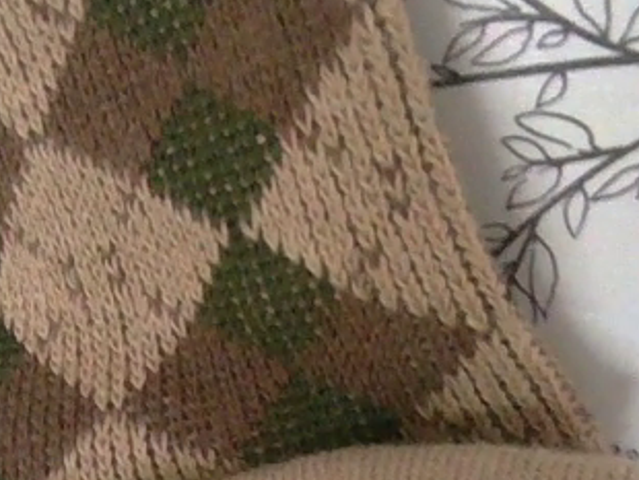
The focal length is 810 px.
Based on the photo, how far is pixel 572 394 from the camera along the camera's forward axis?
77 mm

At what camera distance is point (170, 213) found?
0.080m

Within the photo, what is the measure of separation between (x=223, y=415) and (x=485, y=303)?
29 millimetres

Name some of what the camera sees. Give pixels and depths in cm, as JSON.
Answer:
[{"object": "sock", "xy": [112, 182], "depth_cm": 8.1}]

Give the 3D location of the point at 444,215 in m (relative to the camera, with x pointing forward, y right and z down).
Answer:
(0.074, 0.011, -0.002)

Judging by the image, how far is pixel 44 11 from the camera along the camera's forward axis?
0.079 metres

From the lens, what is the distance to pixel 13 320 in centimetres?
9.1

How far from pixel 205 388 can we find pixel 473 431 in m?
0.028

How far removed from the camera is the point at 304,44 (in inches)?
2.86

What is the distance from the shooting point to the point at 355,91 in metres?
0.073

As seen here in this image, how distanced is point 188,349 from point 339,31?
0.035 meters

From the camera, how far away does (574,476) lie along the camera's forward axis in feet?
0.230

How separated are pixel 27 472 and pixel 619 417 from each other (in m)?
0.066

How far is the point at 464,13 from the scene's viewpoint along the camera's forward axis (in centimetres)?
7.4

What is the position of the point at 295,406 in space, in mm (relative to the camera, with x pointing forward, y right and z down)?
(81, -2, 17)
